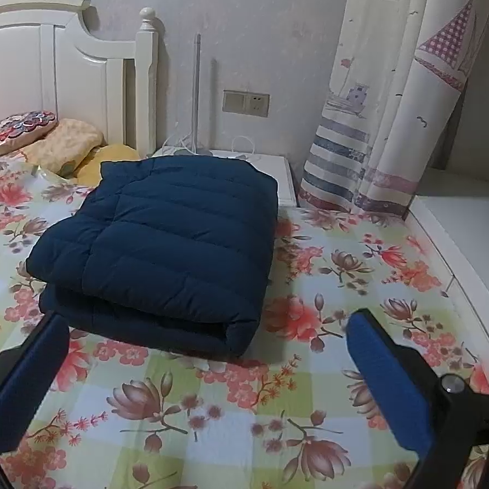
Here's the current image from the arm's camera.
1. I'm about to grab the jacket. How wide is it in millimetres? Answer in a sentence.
The jacket is approximately 262 millimetres in width.
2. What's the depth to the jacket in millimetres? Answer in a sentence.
The photo places the jacket at a depth of 349 millimetres.
